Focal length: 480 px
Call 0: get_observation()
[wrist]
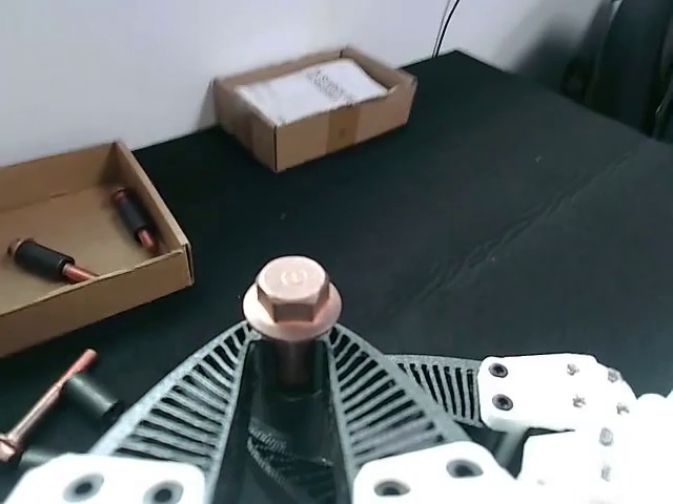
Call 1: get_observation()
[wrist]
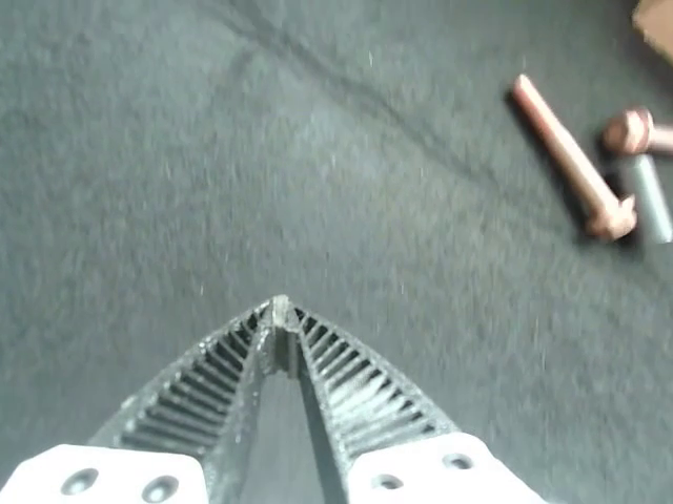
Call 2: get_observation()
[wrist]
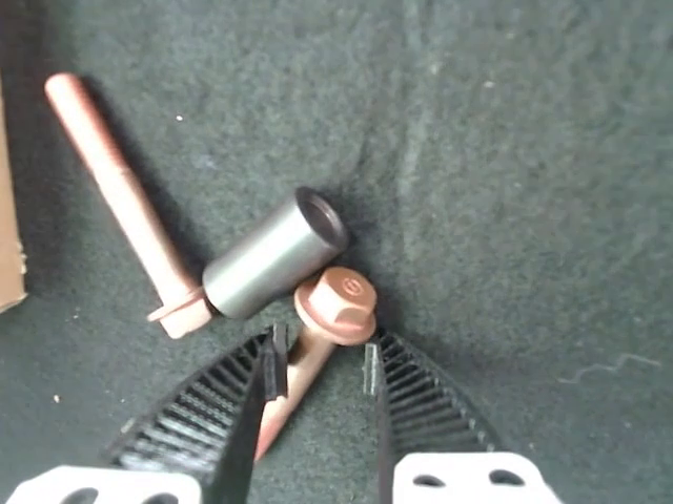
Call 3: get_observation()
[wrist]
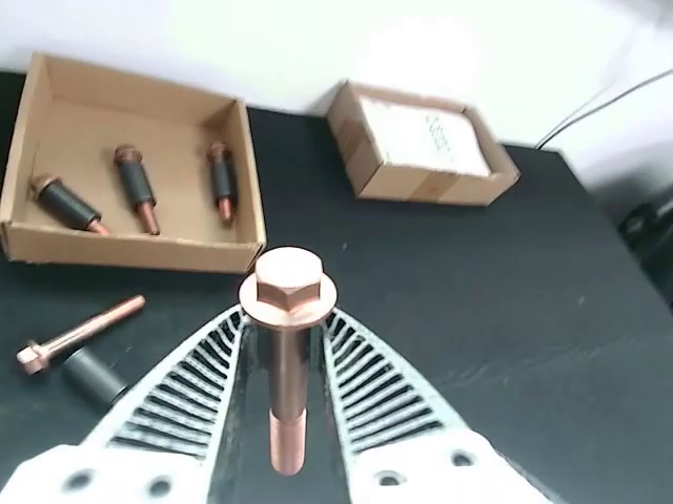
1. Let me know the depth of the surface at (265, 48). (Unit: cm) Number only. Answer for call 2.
10.7
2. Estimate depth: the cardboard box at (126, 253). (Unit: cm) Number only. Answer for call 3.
31.9
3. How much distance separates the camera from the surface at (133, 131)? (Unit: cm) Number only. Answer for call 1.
16.0
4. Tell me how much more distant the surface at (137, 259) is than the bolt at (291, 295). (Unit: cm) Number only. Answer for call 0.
29.9
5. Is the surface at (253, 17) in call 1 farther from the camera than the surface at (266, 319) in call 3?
Yes
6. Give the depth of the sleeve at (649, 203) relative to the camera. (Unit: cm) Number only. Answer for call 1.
19.9
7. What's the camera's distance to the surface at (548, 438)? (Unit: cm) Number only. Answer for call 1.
17.7
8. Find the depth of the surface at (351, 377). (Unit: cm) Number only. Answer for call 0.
10.0
